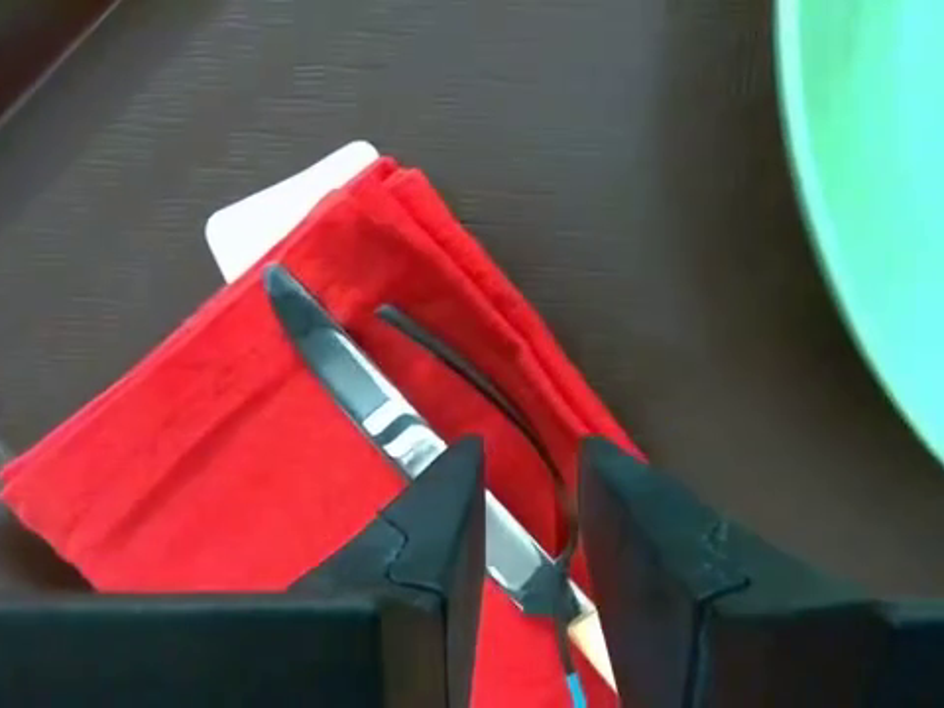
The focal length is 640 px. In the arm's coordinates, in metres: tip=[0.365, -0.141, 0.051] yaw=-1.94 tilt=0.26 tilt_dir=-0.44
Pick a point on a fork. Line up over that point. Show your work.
Fork: at (459, 374)
Going straight down, the gripper lands at: (522, 428)
Offset right in the picture ≈ -0.015 m
Offset up in the picture ≈ 0.013 m
Picture right, in the arm's axes = (cos(yaw), sin(yaw)) = (cos(-1.94), sin(-1.94)) = (-0.361, -0.933)
Picture up, in the arm's axes = (-sin(yaw), cos(yaw)) = (0.933, -0.361)
Move = offset right × picture right + offset up × picture up = -0.015 × (-0.361, -0.933) + 0.013 × (0.933, -0.361) = (0.018, 0.009) m
Target = tip + move = (0.365, -0.141) + (0.018, 0.009) = (0.383, -0.132) m
Length of the move = √(0.018² + 0.009²) = 0.02012 m
Lined up to begin with (within 0.02 m)? 0.02012 ≥ 0.02, so no
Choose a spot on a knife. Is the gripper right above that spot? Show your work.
Knife: at (349, 374)
Going straight down, the gripper lands at: (522, 428)
Offset right in the picture ≈ -0.039 m
Offset up in the picture ≈ 0.013 m
Picture right, in the arm's axes = (cos(yaw), sin(yaw)) = (cos(-1.94), sin(-1.94)) = (-0.361, -0.933)
Picture up, in the arm's axes = (-sin(yaw), cos(yaw)) = (0.933, -0.361)
Move = offset right × picture right + offset up × picture up = -0.039 × (-0.361, -0.933) + 0.013 × (0.933, -0.361) = (0.026, 0.032) m
Target = tip + move = (0.365, -0.141) + (0.026, 0.032) = (0.391, -0.109) m
Length of the move = √(0.026² + 0.032²) = 0.041 m
Lined up (within 0.02 m)? 0.041 ≥ 0.02, so no
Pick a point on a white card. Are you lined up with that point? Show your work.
White card: at (290, 197)
Going straight down, the gripper lands at: (522, 428)
Offset right in the picture ≈ -0.055 m
Offset up in the picture ≈ 0.054 m
Picture right, in the arm's axes = (cos(yaw), sin(yaw)) = (cos(-1.94), sin(-1.94)) = (-0.361, -0.933)
Picture up, in the arm's axes = (-sin(yaw), cos(yaw)) = (0.933, -0.361)
Move = offset right × picture right + offset up × picture up = -0.055 × (-0.361, -0.933) + 0.054 × (0.933, -0.361) = (0.070, 0.032) m
Target = tip + move = (0.365, -0.141) + (0.070, 0.032) = (0.435, -0.109) m
Length of the move = √(0.070² + 0.032²) = 0.077 m
Lined up (within 0.02 m)? 0.077 ≥ 0.02, so no
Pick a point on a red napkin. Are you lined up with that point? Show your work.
Red napkin: at (223, 453)
Going straight down, the gripper lands at: (522, 428)
Offset right in the picture ≈ -0.071 m
Offset up in the picture ≈ -0.007 m
Picture right, in the arm's axes = (cos(yaw), sin(yaw)) = (cos(-1.94), sin(-1.94)) = (-0.361, -0.933)
Picture up, in the arm's axes = (-sin(yaw), cos(yaw)) = (0.933, -0.361)
Move = offset right × picture right + offset up × picture up = -0.071 × (-0.361, -0.933) + (-0.007) × (0.933, -0.361) = (0.019, 0.069) m
Target = tip + move = (0.365, -0.141) + (0.019, 0.069) = (0.384, -0.072) m
Length of the move = √(0.019² + 0.069²) = 0.072 m
Lined up (within 0.02 m)? 0.072 ≥ 0.02, so no
